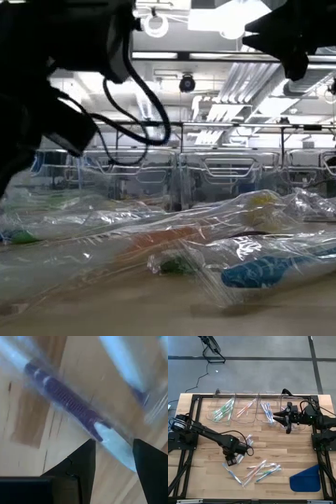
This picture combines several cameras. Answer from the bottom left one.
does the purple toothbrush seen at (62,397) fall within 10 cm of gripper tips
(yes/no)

yes

